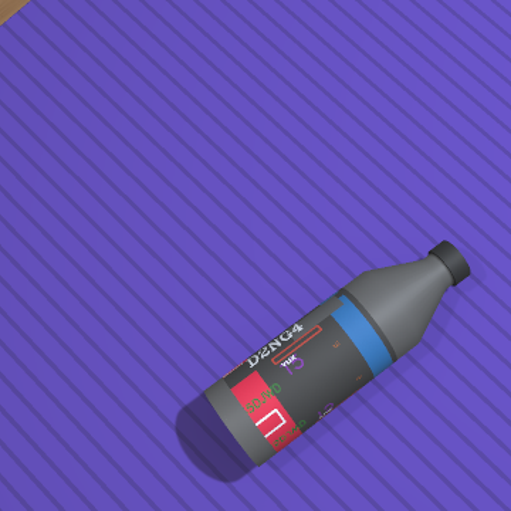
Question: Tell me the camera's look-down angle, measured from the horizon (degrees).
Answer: 75

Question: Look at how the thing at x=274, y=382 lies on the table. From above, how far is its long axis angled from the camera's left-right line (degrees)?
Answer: 36

